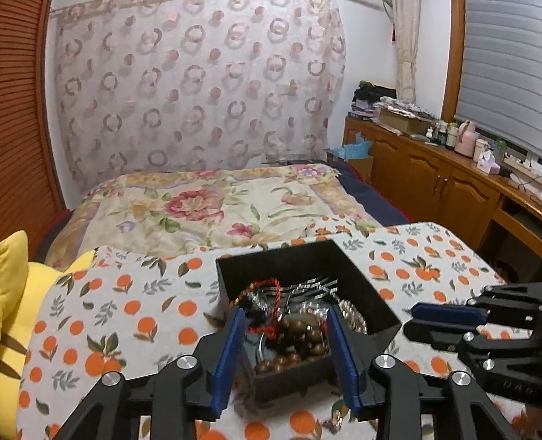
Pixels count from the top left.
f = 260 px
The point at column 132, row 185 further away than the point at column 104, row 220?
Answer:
Yep.
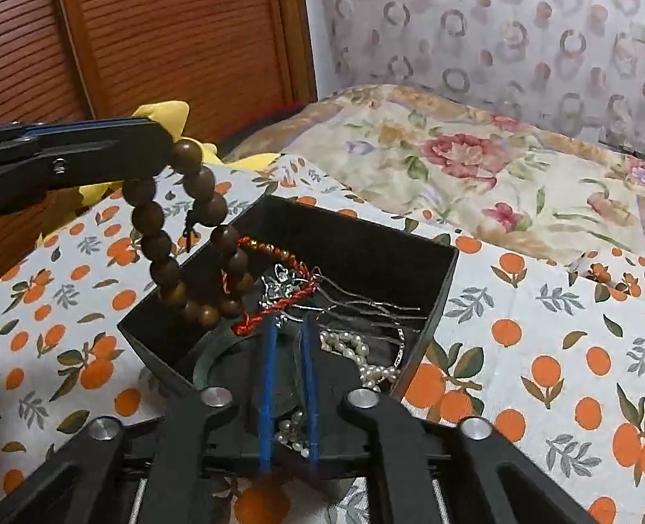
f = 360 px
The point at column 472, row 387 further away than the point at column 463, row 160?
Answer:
Nope.
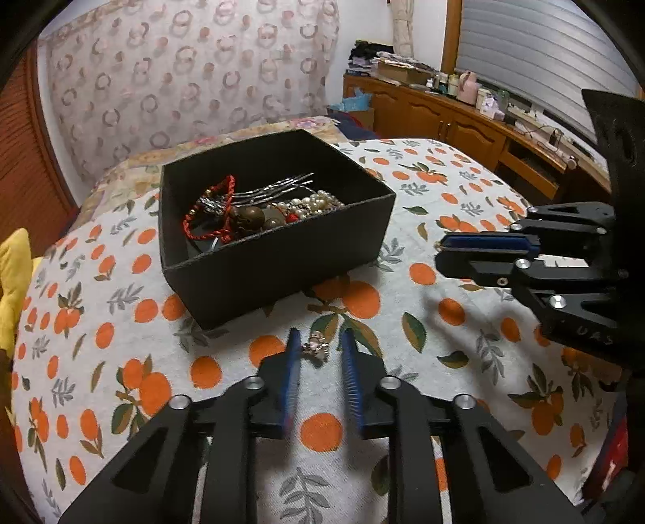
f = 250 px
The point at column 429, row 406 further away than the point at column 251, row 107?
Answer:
Nope.
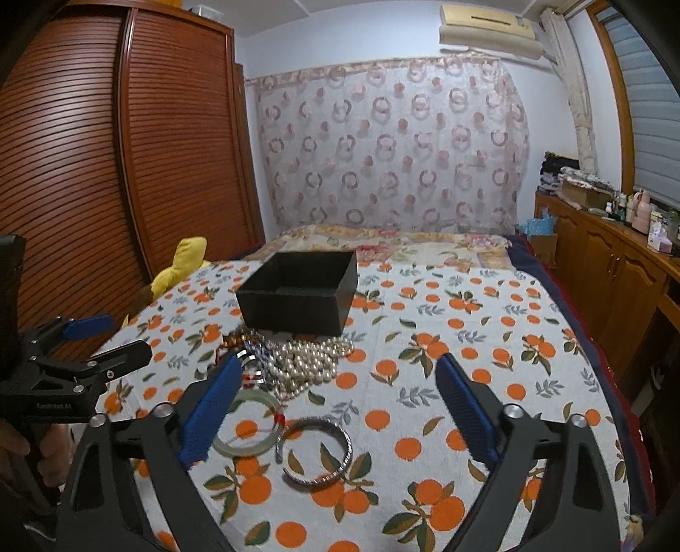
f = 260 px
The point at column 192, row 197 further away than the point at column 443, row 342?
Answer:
Yep.
